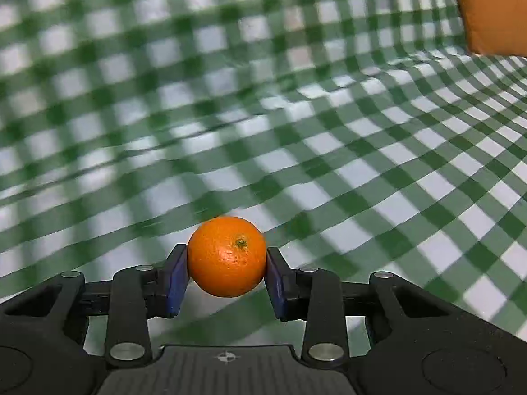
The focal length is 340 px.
Q1. Planning a pinch grasp on the orange: how wide is it (centimeters)?
A1. Around 3.0 centimeters

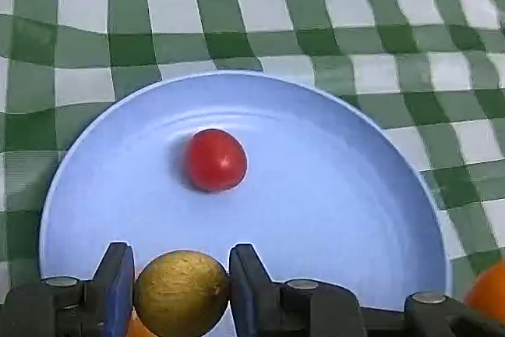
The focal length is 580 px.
Q2. Planning a pinch grasp on the yellow-brown round fruit seen at (x=181, y=287): how wide is it (centimeters)?
A2. Around 2.1 centimeters

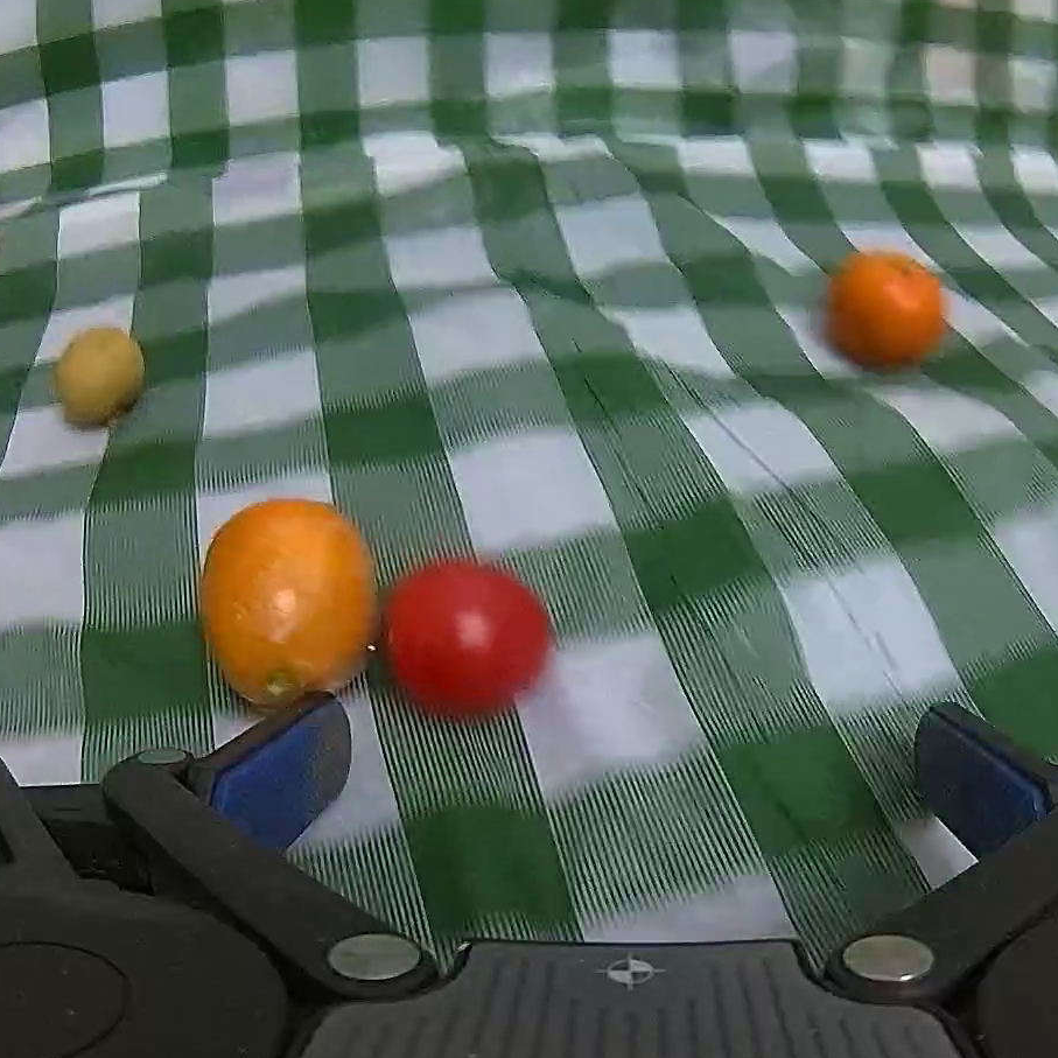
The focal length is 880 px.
Q3. Planning a pinch grasp on the red tomato-like fruit seen at (x=462, y=631): how wide is it (centimeters)?
A3. Around 2.9 centimeters

